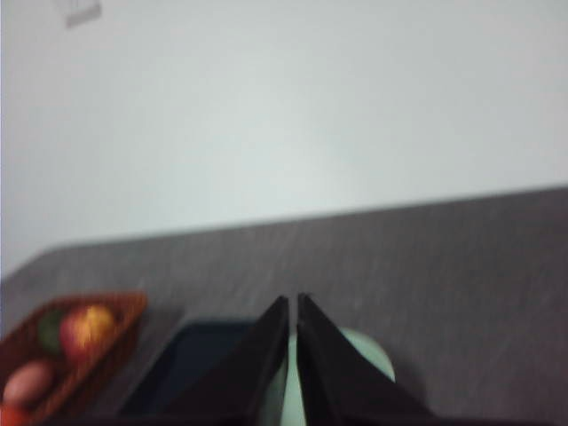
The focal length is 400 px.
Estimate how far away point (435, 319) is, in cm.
46.7
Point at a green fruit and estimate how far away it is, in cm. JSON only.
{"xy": [48, 326], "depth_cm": 53.2}
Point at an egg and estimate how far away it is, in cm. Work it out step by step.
Position in the image: (30, 382)
Endpoints: (14, 371), (41, 397)
Apparent size = √((41 − 14)² + (397 − 371)²) = 37 px
Real size ≈ 4.4 cm
Distance from the camera = focal length × real size / apparent size = 400 × 4.4 / 37 = 47.6 cm
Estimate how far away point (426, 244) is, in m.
0.608
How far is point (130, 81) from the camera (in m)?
0.766
